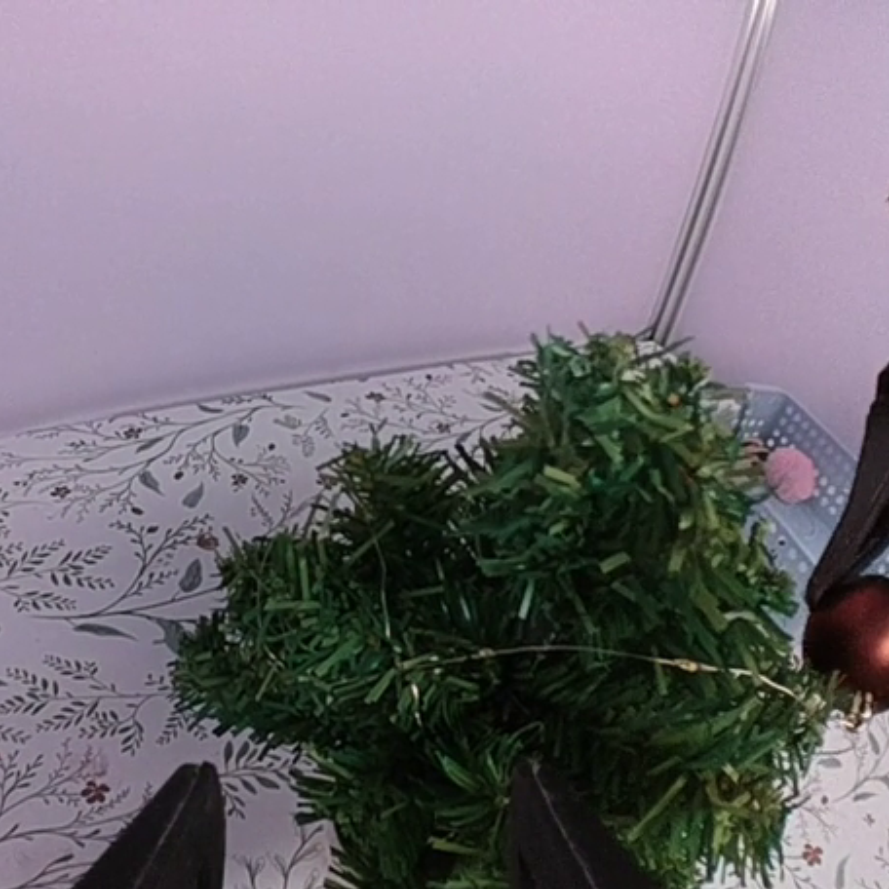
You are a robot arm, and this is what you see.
Would swinging the camera right bring the brown bauble seen at [866, 624] closer to the middle of the image?
A. no B. yes
B. yes

If you number the objects in this photo along a horizontal line so that the foliage seen at [558, 593] gets a larger number than the brown bauble seen at [866, 624], do you start counting from the left or right?
A. left B. right
B. right

